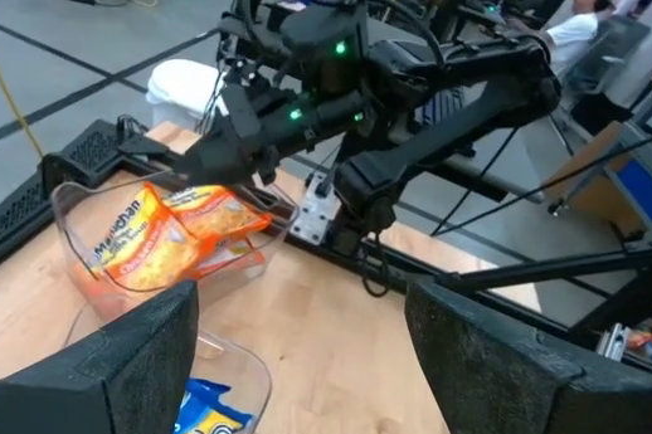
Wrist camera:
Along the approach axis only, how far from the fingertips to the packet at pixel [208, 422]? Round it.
About 14 cm.
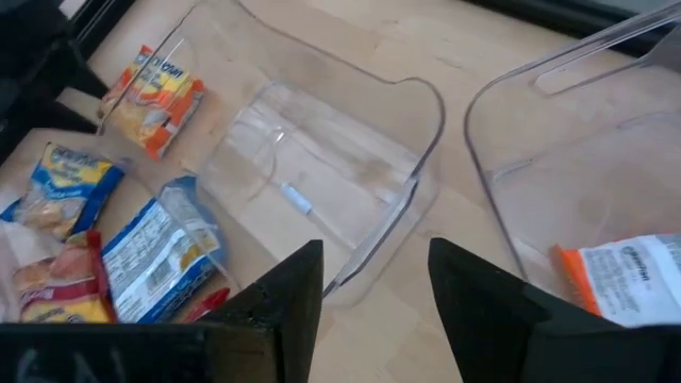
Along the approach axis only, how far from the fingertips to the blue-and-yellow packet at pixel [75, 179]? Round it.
About 28 cm.
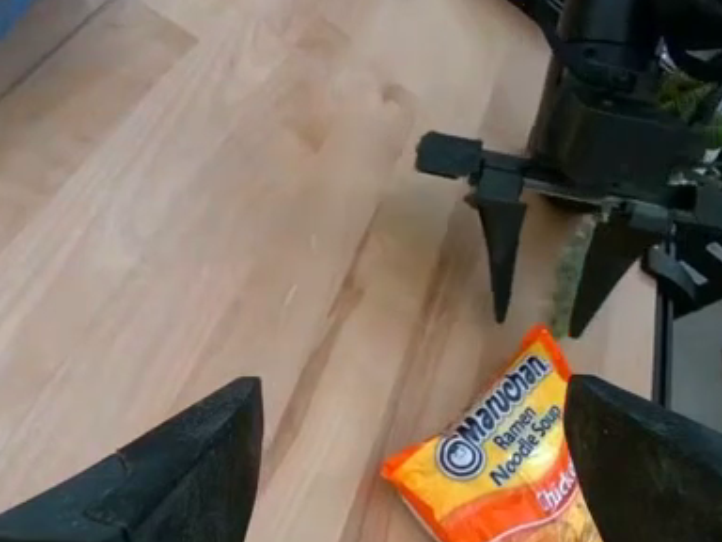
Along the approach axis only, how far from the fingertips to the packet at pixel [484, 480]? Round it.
About 14 cm.
